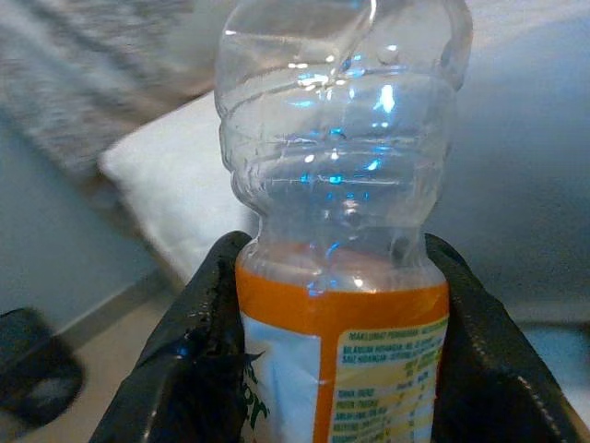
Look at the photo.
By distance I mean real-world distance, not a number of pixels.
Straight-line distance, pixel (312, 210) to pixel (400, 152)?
20 millimetres
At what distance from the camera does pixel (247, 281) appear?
67 millimetres
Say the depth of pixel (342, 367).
58 millimetres
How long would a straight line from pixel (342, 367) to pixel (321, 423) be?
10 millimetres
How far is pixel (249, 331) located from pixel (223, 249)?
22 millimetres
